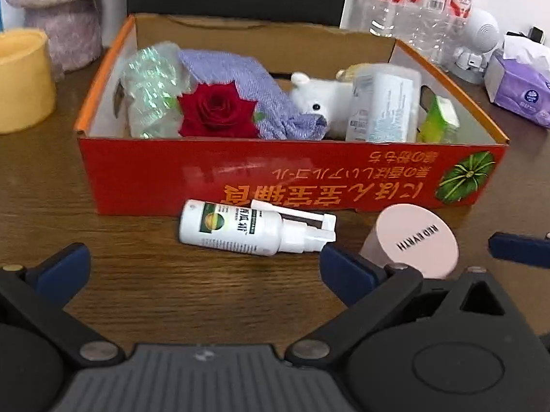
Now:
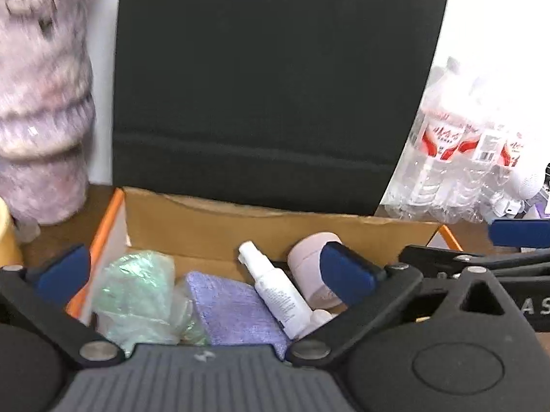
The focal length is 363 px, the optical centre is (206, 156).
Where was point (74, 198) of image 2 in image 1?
[93, 45]
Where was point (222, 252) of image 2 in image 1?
hidden
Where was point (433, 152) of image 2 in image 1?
out of view
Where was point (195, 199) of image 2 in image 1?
[192, 17]
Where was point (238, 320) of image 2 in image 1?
[235, 69]
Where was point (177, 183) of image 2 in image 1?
[177, 5]
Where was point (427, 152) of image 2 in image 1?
out of view
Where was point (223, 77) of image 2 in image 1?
out of view
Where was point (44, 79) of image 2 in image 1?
out of view
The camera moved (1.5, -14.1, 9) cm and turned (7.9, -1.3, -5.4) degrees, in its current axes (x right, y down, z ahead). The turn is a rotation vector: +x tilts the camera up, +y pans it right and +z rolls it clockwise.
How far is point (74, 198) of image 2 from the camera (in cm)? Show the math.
Match in image 1: (93, 45)
Lens distortion: too large to triangulate
Depth ~ 37.7 cm
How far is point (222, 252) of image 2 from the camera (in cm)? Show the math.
Match in image 1: hidden, so can't triangulate
Depth ~ 34.2 cm
